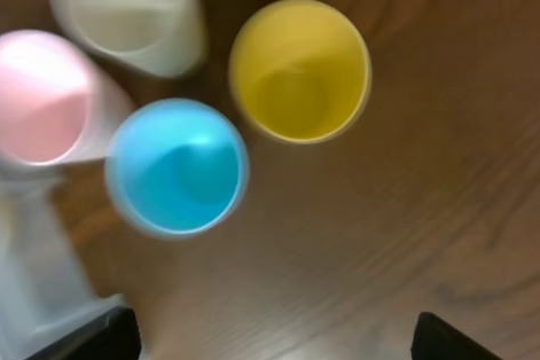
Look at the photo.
**To slide the yellow cup at x=300, y=62 toward the blue cup at x=178, y=159, which way should I push it, right or left, from the camera's view?
(1) left
(2) right**
1

**Shifting the gripper to the camera's left: is that moving closer to the blue cup at x=178, y=159?
(1) no
(2) yes**
2

**In top-left-origin pixel coordinates, is the y of the blue cup at x=178, y=159 minus the y of the yellow cup at x=300, y=62 positive or negative?
(1) negative
(2) positive**
2

